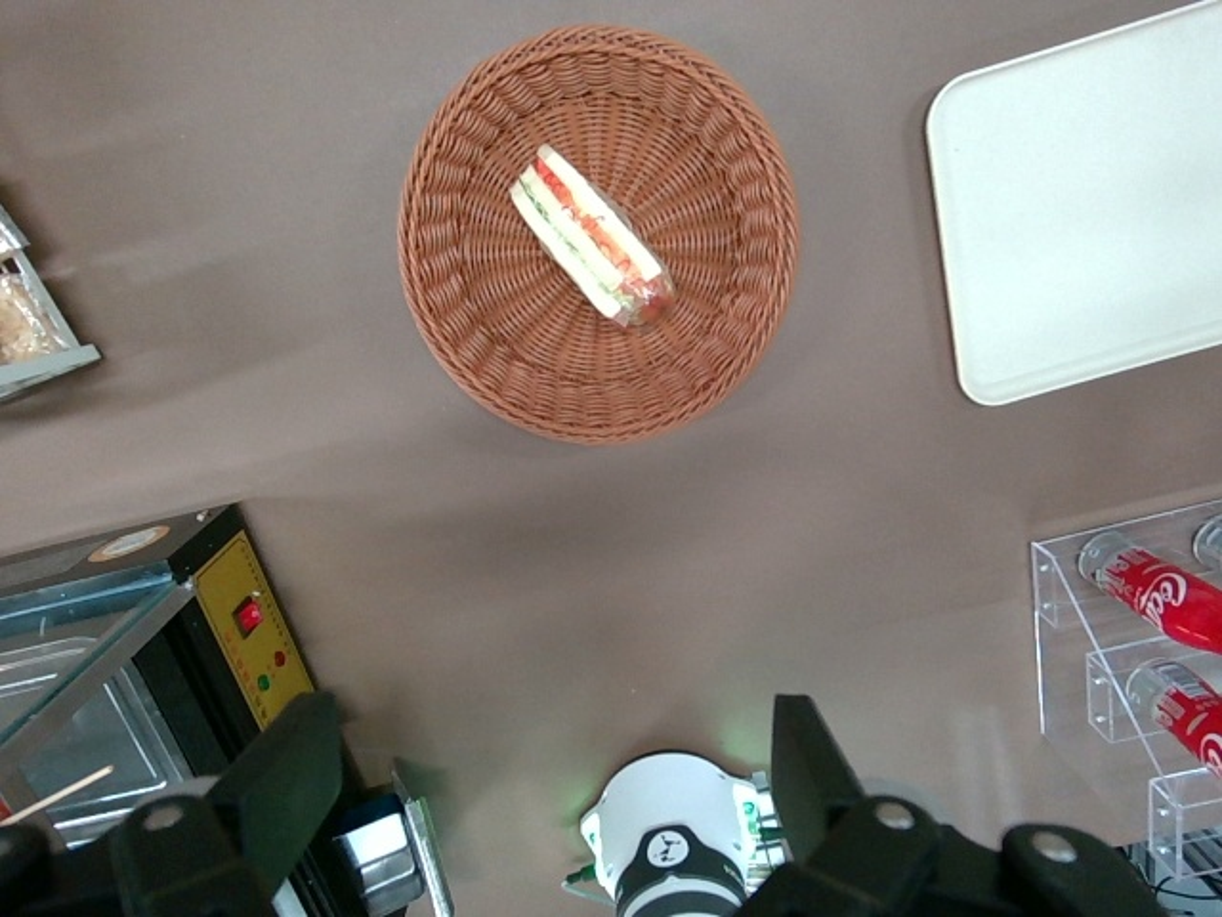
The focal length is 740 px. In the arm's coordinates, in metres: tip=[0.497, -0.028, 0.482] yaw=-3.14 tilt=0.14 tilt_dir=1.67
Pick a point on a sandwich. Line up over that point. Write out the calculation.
Sandwich: pixel (589, 234)
Where the gripper would land: (589, 360)
Error right in the picture ~ 0.003 m
Error up in the picture ~ 0.100 m
Picture right, in the arm's axes = (cos(yaw), sin(yaw)) = (cos(-3.14), sin(-3.14)) = (-1.000, -0.002)
Picture up, in the arm's axes = (-sin(yaw), cos(yaw)) = (0.002, -1.000)
Move = error right * picture right + error up * picture up = 0.003 * (-1.000, -0.002) + 0.100 * (0.002, -1.000) = (-0.003, -0.100) m
New position = tip + move = (0.497, -0.028) + (-0.003, -0.100) = (0.494, -0.128) m
Distance to move = sqrt((-0.003)**2 + (-0.100)**2) = 0.100 m
Lined up to begin with (within 0.02 m)? 0.100 >= 0.02, so no
